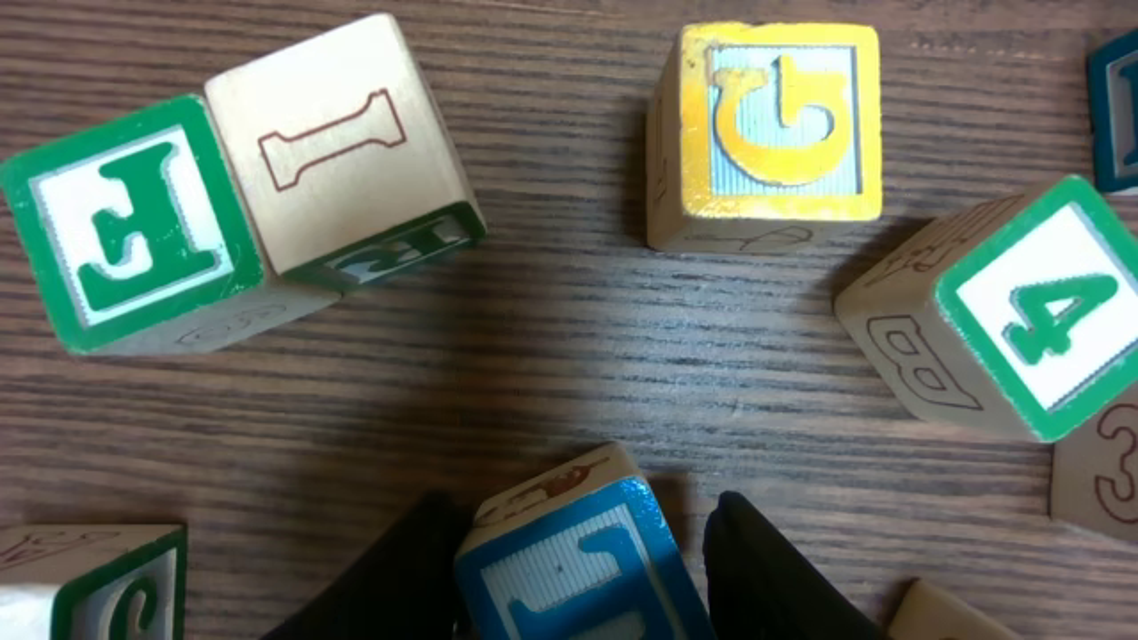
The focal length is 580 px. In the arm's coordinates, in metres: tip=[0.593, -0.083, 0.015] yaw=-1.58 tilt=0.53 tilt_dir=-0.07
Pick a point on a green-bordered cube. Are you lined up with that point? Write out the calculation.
Green-bordered cube: pixel (93, 576)
Going straight down, the gripper lands at: (564, 525)
Error right in the image ~ -0.071 m
Error up in the image ~ -0.007 m
Image right, in the arm's axes = (cos(yaw), sin(yaw)) = (cos(-1.58), sin(-1.58)) = (-0.009, -1.000)
Image up, in the arm's axes = (-sin(yaw), cos(yaw)) = (1.000, -0.009)
Move = error right * image right + error up * image up = -0.071 * (-0.009, -1.000) + (-0.007) * (1.000, -0.009) = (-0.006, 0.071) m
Target = tip + move = (0.593, -0.083) + (-0.006, 0.071) = (0.587, -0.012) m
Distance to move = sqrt((-0.006)**2 + 0.071**2) = 0.071 m
Lined up (within 0.02 m)? 0.071 >= 0.02, so no
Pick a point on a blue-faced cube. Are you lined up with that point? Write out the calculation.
Blue-faced cube: pixel (1112, 64)
Going straight down, the gripper lands at: (564, 525)
Error right in the image ~ 0.106 m
Error up in the image ~ 0.087 m
Image right, in the arm's axes = (cos(yaw), sin(yaw)) = (cos(-1.58), sin(-1.58)) = (-0.009, -1.000)
Image up, in the arm's axes = (-sin(yaw), cos(yaw)) = (1.000, -0.009)
Move = error right * image right + error up * image up = 0.106 * (-0.009, -1.000) + 0.087 * (1.000, -0.009) = (0.086, -0.107) m
Target = tip + move = (0.593, -0.083) + (0.086, -0.107) = (0.679, -0.190) m
Distance to move = sqrt(0.086**2 + (-0.107)**2) = 0.137 m
Lined up (within 0.02 m)? 0.137 >= 0.02, so no
